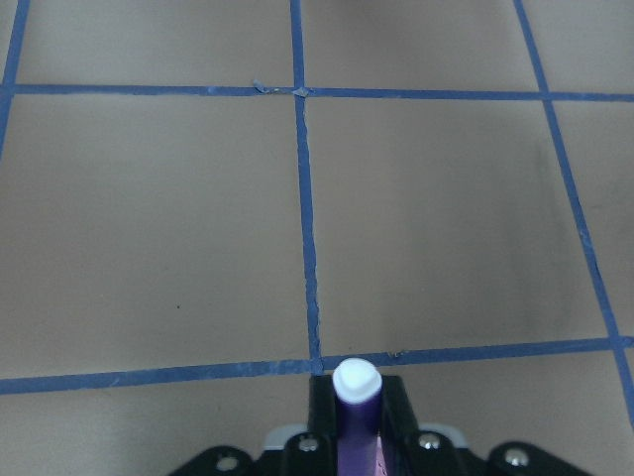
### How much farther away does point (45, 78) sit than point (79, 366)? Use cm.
approximately 7.1 cm

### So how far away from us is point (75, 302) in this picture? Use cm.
approximately 33.2 cm

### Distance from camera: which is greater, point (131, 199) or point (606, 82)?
point (606, 82)

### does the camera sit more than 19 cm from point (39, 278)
yes

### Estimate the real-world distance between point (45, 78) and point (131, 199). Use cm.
approximately 13.8 cm

